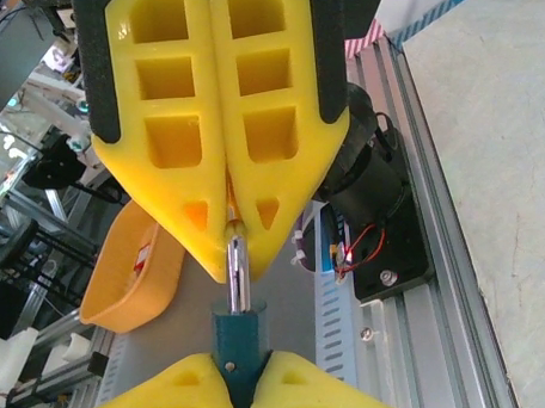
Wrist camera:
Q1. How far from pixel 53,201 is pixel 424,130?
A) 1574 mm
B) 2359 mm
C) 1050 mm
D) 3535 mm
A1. D)

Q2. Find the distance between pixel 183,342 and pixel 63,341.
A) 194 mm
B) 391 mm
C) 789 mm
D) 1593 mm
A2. B)

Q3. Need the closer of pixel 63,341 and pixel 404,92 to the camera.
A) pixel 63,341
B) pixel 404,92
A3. B)

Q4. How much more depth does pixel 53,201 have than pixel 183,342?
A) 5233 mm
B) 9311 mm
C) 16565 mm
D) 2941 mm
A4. D)

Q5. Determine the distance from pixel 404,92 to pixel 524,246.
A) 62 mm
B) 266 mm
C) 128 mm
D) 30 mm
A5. B)

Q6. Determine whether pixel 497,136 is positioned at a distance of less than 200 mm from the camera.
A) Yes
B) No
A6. B)

